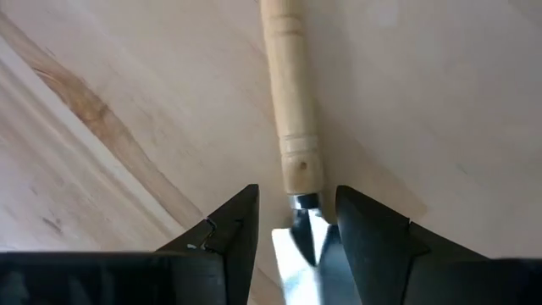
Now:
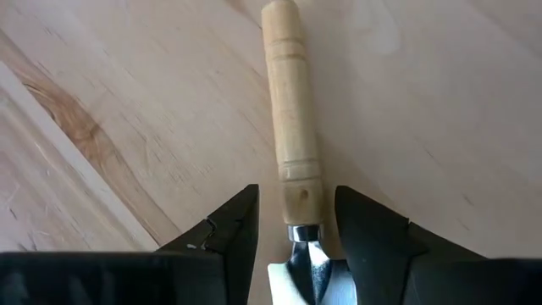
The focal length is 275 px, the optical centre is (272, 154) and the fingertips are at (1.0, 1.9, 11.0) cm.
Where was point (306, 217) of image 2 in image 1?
[306, 187]
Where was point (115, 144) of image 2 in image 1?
[124, 123]
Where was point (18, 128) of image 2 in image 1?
[31, 111]
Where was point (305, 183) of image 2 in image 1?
[304, 155]
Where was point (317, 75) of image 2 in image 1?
[314, 48]
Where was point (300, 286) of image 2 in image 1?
[302, 248]
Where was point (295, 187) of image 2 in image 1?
[295, 159]
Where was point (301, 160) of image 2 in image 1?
[300, 134]
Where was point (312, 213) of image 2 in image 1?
[311, 184]
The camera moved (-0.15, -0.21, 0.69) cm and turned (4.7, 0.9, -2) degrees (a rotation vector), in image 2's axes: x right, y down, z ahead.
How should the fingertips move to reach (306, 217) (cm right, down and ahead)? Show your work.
In image 1: (306, 187)
Lens distortion: small
Without the rotation = (306, 187) rotated by (-4.7, -0.9, 2) degrees = (300, 211)
Disparity in x = 300 - 306 = -6 px, too small to triangulate
Estimated depth ≈ 11.0 cm
Right of the camera = (x - centre x) * depth / focal length = (306 - 272) * 11.0 / 275 = 1.4 cm
Down from the camera = (y - centre y) * depth / focal length = (217 - 154) * 11.0 / 275 = 2.5 cm
From the fingertips = (right, down, depth) - fingertips = (1.4, 2.5, 11.0) - (1.0, 1.9, 11.0) = (0.4, 0.6, 0.0) cm
Between the fingers? yes
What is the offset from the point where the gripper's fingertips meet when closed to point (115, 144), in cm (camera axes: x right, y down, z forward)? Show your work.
In image 1: (124, 123)
Lens distortion: small
Without the rotation = (124, 123) rotated by (-4.7, -0.9, 2) degrees = (120, 140)
Disparity in x = 120 - 115 = 5 px, too small to triangulate
Estimated depth ≈ 13.5 cm
Right of the camera = (x - centre x) * depth / focal length = (115 - 272) * 13.5 / 275 = -7.7 cm
Down from the camera = (y - centre y) * depth / focal length = (144 - 154) * 13.5 / 275 = -0.5 cm
From the fingertips = (right, down, depth) - fingertips = (-7.7, -0.5, 13.5) - (1.0, 1.9, 11.0) = (-8.7, -2.4, 2.5) cm
Between the fingers? no
